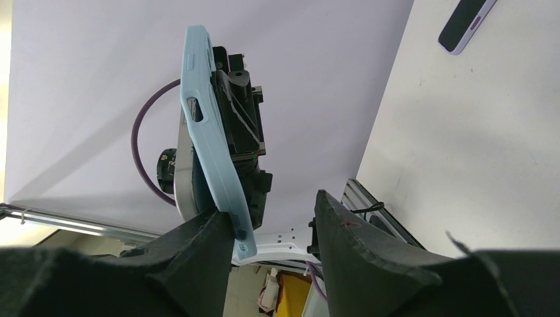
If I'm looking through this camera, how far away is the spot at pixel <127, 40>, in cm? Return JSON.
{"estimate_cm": 69.1}
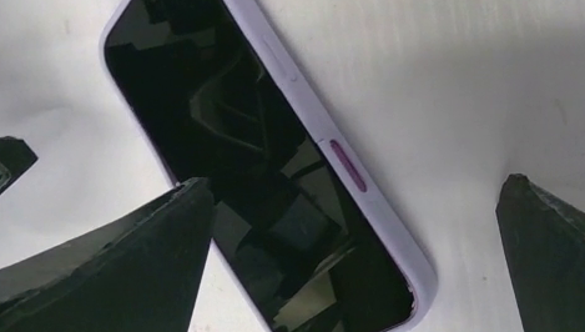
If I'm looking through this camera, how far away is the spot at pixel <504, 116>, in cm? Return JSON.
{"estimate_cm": 14.2}
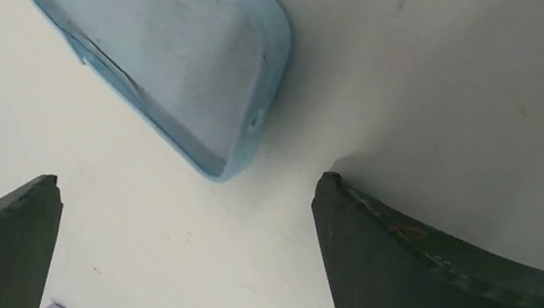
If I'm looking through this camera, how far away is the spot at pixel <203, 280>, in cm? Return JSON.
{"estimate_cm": 24.9}
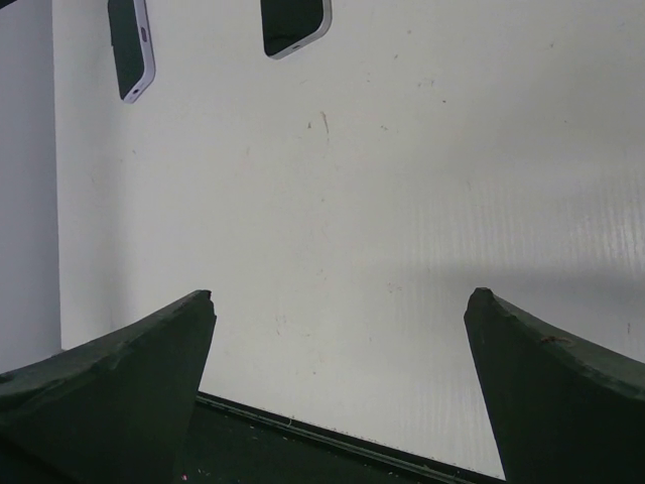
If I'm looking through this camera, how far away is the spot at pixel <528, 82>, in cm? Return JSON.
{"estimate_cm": 22.9}
